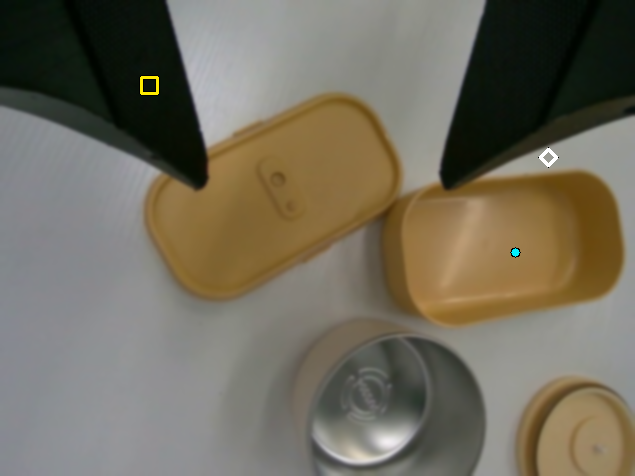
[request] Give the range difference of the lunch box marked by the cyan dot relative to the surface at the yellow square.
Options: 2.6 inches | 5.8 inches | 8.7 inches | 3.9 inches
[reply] 8.7 inches
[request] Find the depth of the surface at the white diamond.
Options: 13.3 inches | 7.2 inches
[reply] 13.3 inches
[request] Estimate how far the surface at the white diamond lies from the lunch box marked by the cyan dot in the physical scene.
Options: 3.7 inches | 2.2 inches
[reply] 3.7 inches
